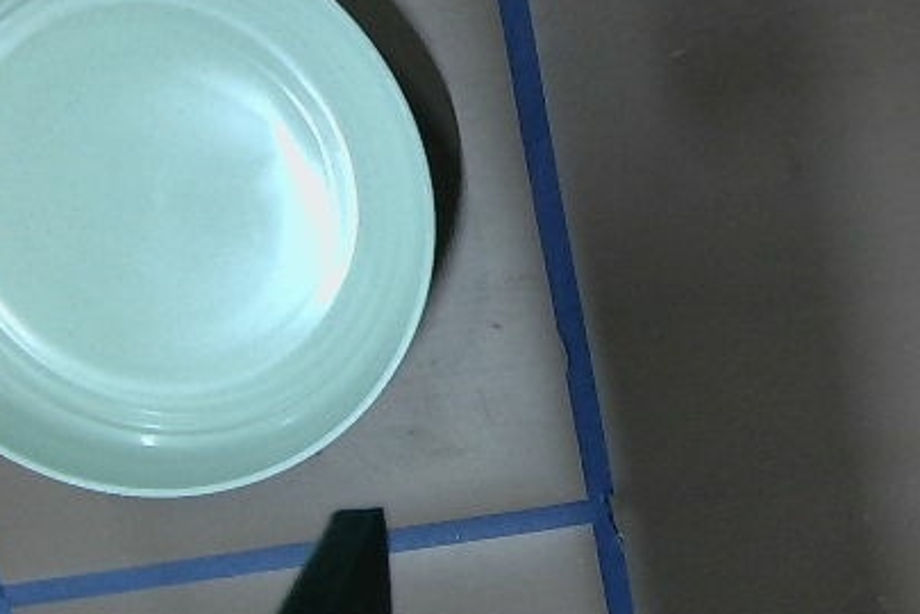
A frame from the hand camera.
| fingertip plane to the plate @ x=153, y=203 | 20.5 centimeters |
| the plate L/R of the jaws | left |
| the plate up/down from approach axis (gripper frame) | up by 3.2 centimeters |
